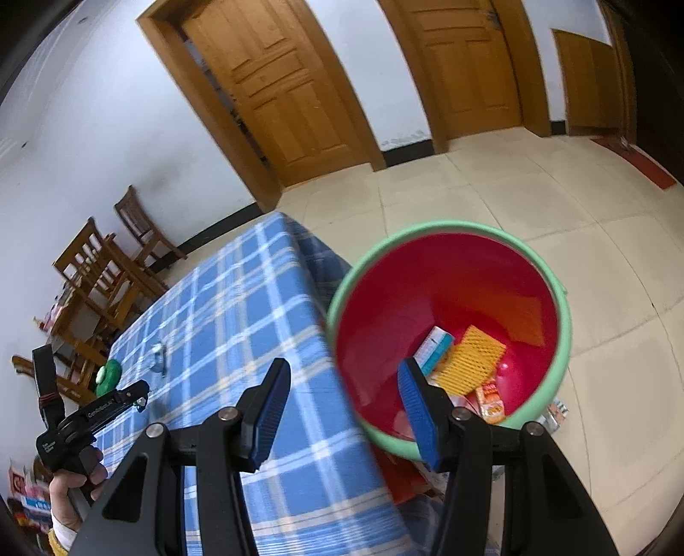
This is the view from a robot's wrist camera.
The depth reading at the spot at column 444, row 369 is 14.9 inches.
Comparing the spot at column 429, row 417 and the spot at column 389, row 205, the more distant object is the spot at column 389, row 205.
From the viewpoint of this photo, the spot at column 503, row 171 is 45.3 inches away.
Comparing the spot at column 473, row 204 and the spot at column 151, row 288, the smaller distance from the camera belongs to the spot at column 473, row 204.
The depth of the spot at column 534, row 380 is 10.2 inches.
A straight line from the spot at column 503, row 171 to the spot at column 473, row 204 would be 15.6 inches long.
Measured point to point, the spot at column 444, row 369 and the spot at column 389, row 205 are 44.6 inches apart.
